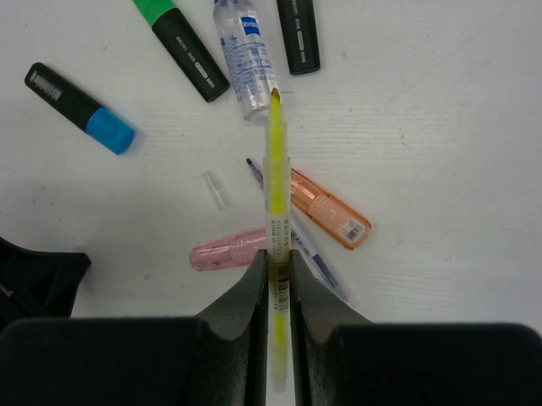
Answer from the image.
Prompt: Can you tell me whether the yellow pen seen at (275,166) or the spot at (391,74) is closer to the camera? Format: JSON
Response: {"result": "yellow pen seen at (275,166)"}

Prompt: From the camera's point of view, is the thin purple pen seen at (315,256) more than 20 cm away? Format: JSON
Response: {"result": true}

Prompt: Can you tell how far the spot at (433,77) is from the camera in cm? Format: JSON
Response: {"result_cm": 26.2}

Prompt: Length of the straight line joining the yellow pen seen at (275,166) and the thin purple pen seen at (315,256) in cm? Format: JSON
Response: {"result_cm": 16.5}

